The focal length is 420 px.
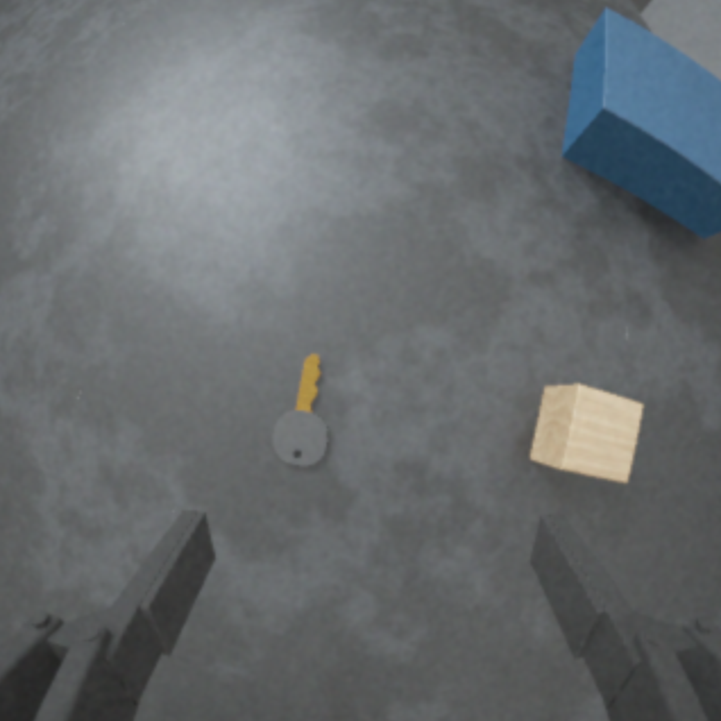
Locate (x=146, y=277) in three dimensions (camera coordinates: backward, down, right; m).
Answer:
(-0.193, -0.046, -0.109)

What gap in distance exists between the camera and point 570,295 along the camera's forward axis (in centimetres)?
19.1

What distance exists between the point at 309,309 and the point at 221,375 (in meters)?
0.051

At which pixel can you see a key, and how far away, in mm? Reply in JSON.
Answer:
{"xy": [302, 422], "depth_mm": 182}

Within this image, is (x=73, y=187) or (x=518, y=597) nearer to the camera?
(x=518, y=597)

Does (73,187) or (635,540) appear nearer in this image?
(635,540)

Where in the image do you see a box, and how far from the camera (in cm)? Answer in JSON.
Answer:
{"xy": [660, 128], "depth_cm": 14.8}

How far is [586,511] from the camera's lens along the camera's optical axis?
180 millimetres

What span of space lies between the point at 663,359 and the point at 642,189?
99mm

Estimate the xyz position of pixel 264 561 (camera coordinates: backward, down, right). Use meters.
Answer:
(-0.179, 0.094, -0.047)

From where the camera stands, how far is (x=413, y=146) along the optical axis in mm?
200

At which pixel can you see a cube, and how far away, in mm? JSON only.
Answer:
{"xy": [586, 431], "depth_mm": 149}

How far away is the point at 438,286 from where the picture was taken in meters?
0.191

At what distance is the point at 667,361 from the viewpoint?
0.616 ft

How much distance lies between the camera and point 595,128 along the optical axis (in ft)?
0.541

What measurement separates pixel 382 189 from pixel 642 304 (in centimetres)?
15.1

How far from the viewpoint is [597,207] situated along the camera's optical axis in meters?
0.197

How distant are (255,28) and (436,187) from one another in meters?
0.173

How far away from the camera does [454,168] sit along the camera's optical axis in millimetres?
198
